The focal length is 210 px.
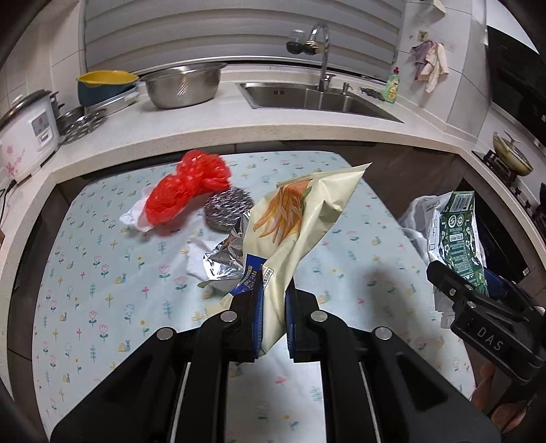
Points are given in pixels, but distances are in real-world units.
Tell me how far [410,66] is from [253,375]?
1438mm

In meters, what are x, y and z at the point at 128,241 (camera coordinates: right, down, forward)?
(-0.228, 0.032, 0.271)

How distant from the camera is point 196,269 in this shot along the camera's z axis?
0.815ft

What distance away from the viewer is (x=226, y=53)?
700 mm

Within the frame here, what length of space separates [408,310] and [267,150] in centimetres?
42.6

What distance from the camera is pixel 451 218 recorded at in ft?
0.453

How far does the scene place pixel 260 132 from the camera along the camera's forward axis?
426 mm

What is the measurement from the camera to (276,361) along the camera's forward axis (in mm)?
184

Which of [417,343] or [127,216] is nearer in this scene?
[417,343]

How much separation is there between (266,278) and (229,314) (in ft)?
0.089

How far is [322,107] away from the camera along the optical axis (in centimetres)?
85.7

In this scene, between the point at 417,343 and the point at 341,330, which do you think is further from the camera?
the point at 417,343

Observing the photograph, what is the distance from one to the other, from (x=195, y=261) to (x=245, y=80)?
2.809ft

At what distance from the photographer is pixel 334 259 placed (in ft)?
0.908

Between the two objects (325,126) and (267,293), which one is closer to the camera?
(267,293)

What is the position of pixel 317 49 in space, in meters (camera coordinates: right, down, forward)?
(0.141, -0.558, 0.502)

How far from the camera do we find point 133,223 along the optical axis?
0.239m

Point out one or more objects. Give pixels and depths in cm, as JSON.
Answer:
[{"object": "cream crinkled snack wrapper", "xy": [297, 218], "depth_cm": 11.3}]
